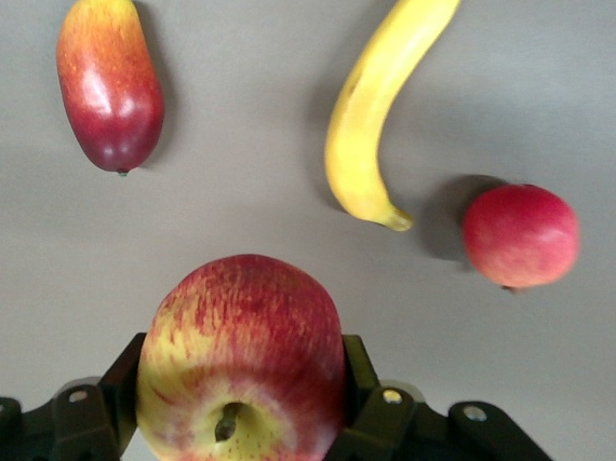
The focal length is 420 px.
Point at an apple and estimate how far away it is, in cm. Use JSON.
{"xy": [240, 382], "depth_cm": 11.3}
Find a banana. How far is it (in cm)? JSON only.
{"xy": [415, 23], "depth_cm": 27.4}
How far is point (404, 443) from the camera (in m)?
0.095
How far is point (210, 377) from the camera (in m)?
0.112
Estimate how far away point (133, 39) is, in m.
0.276
